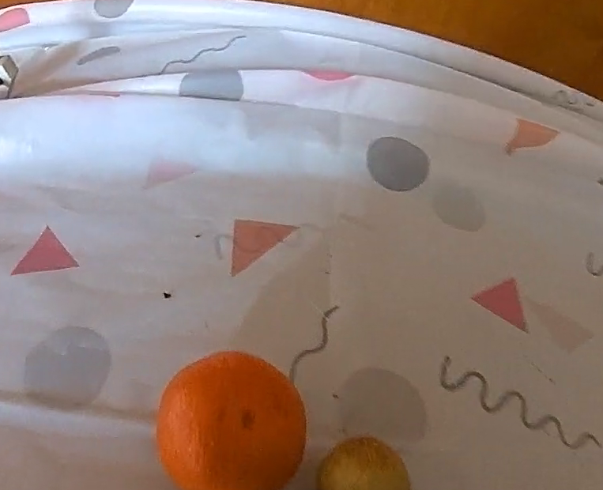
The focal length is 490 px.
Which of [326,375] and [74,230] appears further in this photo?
[74,230]

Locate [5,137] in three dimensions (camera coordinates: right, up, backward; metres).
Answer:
(-0.140, 0.061, -0.198)

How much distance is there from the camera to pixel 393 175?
8.92 inches

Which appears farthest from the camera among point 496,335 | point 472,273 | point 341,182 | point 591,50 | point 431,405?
point 591,50

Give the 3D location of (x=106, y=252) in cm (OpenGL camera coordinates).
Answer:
(-7.4, 0.1, -17.5)

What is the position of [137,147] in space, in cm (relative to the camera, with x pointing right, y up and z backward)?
(-7.4, 4.8, -21.2)

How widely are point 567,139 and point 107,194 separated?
22.7 centimetres

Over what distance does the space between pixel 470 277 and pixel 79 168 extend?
0.178 meters

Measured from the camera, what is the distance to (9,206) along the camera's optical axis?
18.6 centimetres

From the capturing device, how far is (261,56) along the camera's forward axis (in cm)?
28.3

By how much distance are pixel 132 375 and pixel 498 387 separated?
12.5 cm

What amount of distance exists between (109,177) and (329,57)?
0.156 meters

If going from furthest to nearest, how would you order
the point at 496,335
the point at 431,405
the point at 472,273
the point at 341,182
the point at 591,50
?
1. the point at 591,50
2. the point at 341,182
3. the point at 472,273
4. the point at 496,335
5. the point at 431,405

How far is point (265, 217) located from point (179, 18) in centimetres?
19.9

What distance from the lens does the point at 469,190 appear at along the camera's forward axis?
22.9cm

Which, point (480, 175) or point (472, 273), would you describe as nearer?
point (472, 273)

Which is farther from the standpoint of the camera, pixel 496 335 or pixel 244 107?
pixel 244 107

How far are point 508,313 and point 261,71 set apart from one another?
0.159 metres

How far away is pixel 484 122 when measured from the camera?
23.3 centimetres

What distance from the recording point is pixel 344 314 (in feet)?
0.558

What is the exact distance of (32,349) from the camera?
5.56 inches

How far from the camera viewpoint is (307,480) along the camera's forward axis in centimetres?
12.4

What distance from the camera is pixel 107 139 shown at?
209 millimetres
